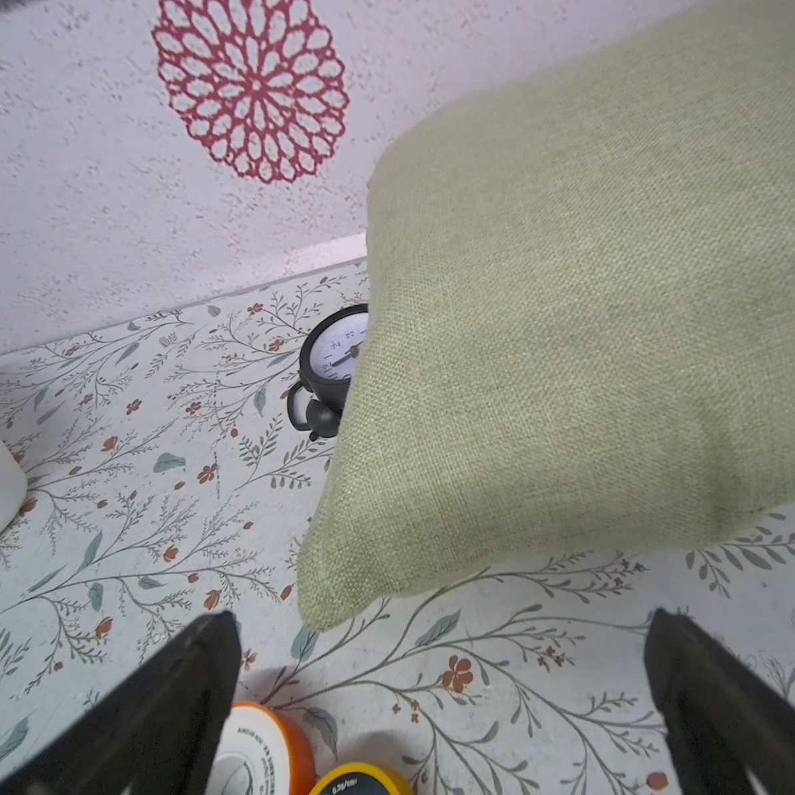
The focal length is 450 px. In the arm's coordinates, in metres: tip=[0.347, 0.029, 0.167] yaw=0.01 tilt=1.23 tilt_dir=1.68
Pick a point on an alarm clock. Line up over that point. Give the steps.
Alarm clock: pixel (334, 343)
Spot straight below the gripper: (527, 745)
Offset right in the picture ≈ -0.124 m
Offset up in the picture ≈ 0.246 m
Picture right, in the arm's axes = (cos(yaw), sin(yaw)) = (cos(0.01), sin(0.01)) = (1.000, 0.010)
Picture up, in the arm's axes = (-sin(yaw), cos(yaw)) = (-0.010, 1.000)
Move = offset right * picture right + offset up * picture up = -0.124 * (1.000, 0.010) + 0.246 * (-0.010, 1.000) = (-0.126, 0.245) m
Goal = tip + move = (0.347, 0.029) + (-0.126, 0.245) = (0.221, 0.274) m
Distance to move = sqrt((-0.126)^2 + 0.245^2) = 0.276 m
Lined up before moving (within 0.02 m)? 0.276 >= 0.02, so no
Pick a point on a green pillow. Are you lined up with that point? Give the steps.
Green pillow: pixel (727, 252)
Spot straight below the gripper: (527, 745)
Offset right in the picture ≈ 0.110 m
Offset up in the picture ≈ 0.132 m
Picture right, in the arm's axes = (cos(yaw), sin(yaw)) = (cos(0.01), sin(0.01)) = (1.000, 0.010)
Picture up, in the arm's axes = (-sin(yaw), cos(yaw)) = (-0.010, 1.000)
Move = offset right * picture right + offset up * picture up = 0.110 * (1.000, 0.010) + 0.132 * (-0.010, 1.000) = (0.109, 0.133) m
Goal = tip + move = (0.347, 0.029) + (0.109, 0.133) = (0.456, 0.162) m
Distance to move = sqrt(0.109^2 + 0.133^2) = 0.172 m
Lined up (within 0.02 m)? 0.172 >= 0.02, so no
